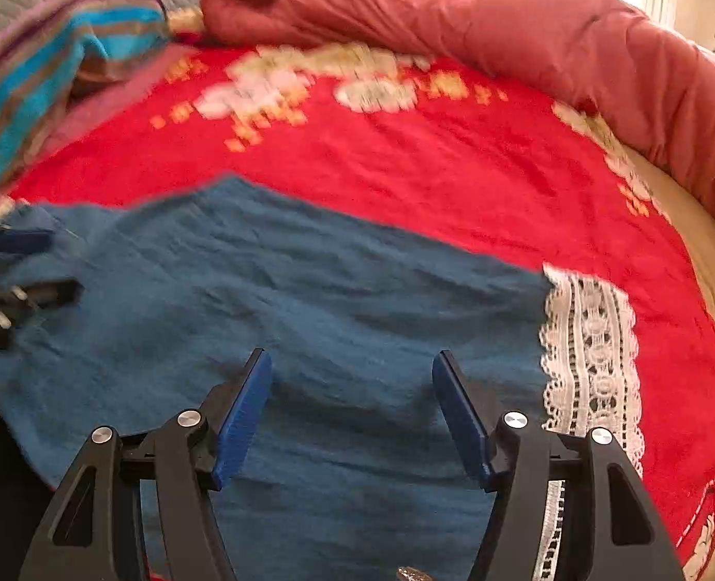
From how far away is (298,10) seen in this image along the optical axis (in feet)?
1.54

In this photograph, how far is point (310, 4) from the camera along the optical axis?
445mm

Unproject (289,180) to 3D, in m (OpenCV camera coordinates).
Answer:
(-0.053, -0.086, 0.234)

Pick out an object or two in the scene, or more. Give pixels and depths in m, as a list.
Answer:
- blanket (458,169): 0.256 m

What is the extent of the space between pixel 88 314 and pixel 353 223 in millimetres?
180

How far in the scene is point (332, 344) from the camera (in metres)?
0.14

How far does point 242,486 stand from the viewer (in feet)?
0.33

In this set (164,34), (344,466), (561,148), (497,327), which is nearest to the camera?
(344,466)

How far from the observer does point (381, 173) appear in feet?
0.81

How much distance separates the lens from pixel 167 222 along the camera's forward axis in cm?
18.2

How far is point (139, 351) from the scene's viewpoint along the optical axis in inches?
5.28

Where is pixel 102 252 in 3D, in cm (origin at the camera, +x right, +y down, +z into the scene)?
(-17.7, -2.4, 16.7)

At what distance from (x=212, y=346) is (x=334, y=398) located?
63mm

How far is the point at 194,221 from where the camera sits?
0.602 feet

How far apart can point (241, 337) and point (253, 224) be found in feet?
0.26

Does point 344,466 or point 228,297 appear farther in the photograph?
point 228,297

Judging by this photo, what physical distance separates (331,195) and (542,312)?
163 mm

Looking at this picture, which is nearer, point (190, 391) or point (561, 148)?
point (190, 391)
